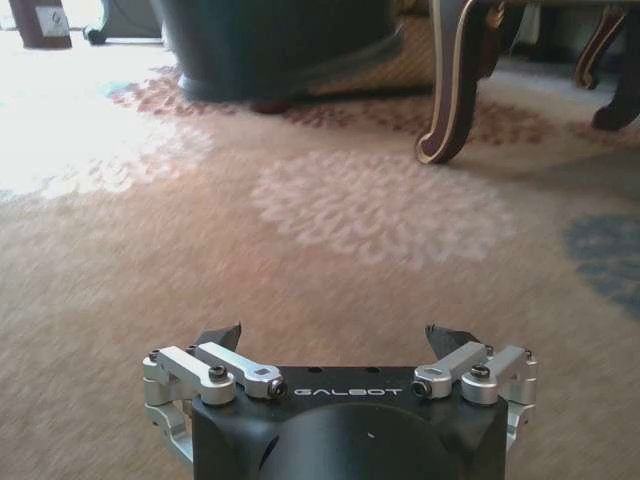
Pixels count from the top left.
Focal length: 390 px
**Could you estimate how far the point at (201, 257) is from the camera in inches? Don't use digits.**
twenty inches

**Please report the distance between the lens and the point at (537, 439). Use inches. Don't use digits.**
twelve inches

**Quick one: depth of the point at (485, 140) in inches? Don't use digits.**
thirty-eight inches

**Which one is more distant from the lens: the point at (251, 253) or the point at (103, 369)?**
the point at (251, 253)

**How far into the scene is the point at (556, 191), counting from the camera in inches? Don't use digits.**
twenty-eight inches

**The point at (39, 99) is how far from the camera in inches? Don't use digits.**
forty-four inches

**Not the pixel distance, the real one: how far is the point at (556, 191) from the point at (251, 253) in inches? Don't use digits.**
twenty-three inches

